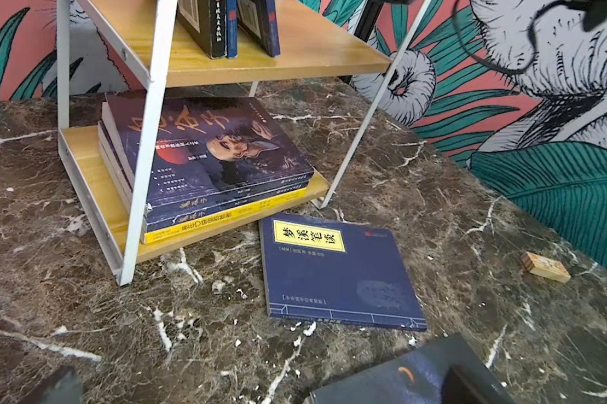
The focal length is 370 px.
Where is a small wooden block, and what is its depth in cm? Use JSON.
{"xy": [540, 265], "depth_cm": 54.9}
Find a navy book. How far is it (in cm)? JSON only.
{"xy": [336, 274], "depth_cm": 43.0}
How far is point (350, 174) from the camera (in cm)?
61.9
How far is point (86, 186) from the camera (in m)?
0.387
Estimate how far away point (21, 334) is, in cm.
29.6
